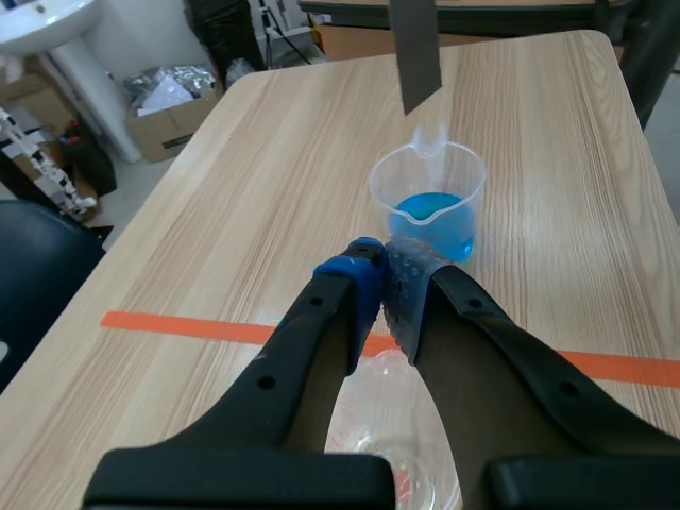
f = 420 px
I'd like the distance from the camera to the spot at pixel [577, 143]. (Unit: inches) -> 17.8 in.
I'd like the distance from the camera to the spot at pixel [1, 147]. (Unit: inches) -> 61.6 in.
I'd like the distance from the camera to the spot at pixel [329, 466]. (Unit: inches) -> 1.8 in.
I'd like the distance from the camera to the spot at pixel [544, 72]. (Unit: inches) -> 22.0 in.
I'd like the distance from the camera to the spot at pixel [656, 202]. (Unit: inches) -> 14.8 in.
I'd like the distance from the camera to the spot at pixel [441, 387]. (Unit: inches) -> 3.9 in.
